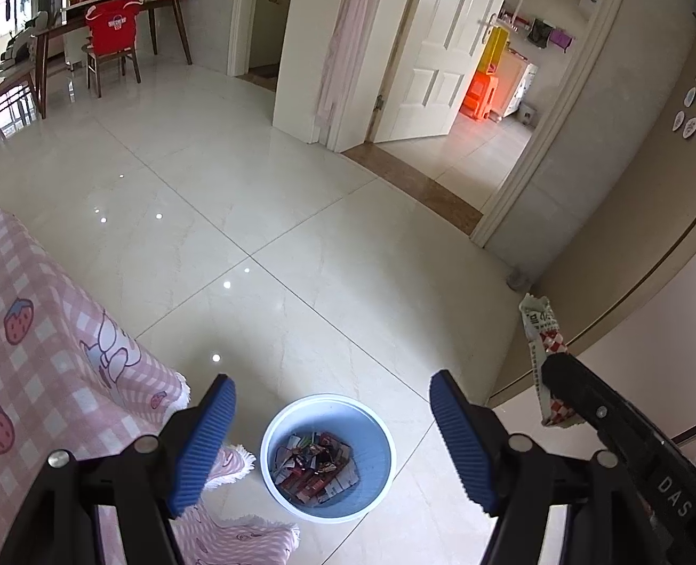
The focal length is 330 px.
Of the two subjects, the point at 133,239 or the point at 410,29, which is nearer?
the point at 133,239

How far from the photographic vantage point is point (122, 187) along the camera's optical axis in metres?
1.152

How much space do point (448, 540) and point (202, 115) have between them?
2295mm

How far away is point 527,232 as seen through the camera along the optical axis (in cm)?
126.6

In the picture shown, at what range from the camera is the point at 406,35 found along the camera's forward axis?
1.275m

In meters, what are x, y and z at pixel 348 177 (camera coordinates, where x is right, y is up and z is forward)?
(0.003, 0.505, 1.521)

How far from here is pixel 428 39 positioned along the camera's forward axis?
4.465ft

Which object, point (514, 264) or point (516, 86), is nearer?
point (514, 264)

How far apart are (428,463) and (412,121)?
73.26 inches

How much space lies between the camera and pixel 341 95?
1.383m

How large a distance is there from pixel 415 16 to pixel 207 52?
1.898 metres

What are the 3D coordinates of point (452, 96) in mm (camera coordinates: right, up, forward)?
(720, 1263, 1889)

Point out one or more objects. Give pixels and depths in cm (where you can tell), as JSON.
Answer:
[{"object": "wall", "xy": [649, 235]}, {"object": "blue trash bin", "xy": [327, 457], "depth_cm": 71.7}, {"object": "wrapper", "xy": [545, 342]}, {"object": "open white door", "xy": [441, 43], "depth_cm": 143.9}]

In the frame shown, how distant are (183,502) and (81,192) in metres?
1.615

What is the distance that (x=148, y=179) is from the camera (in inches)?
47.88

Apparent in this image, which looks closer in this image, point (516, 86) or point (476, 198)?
point (476, 198)

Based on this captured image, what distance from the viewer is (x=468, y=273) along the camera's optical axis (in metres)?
1.322

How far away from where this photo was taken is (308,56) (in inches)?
51.06
